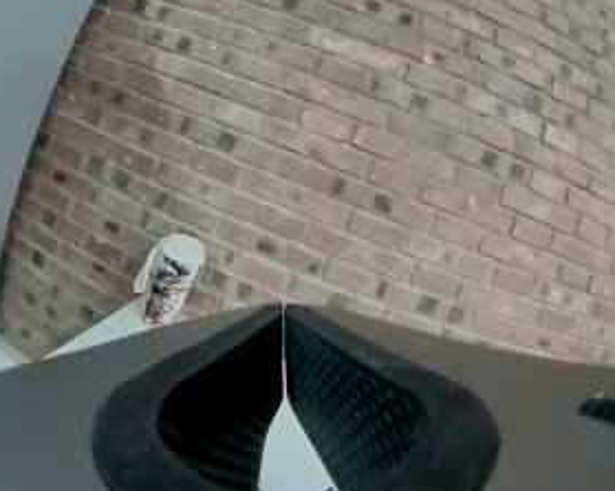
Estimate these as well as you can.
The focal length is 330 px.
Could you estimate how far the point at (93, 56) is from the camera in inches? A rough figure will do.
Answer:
24
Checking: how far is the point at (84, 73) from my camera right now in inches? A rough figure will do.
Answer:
24
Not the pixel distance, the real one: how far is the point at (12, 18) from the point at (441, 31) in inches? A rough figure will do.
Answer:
35
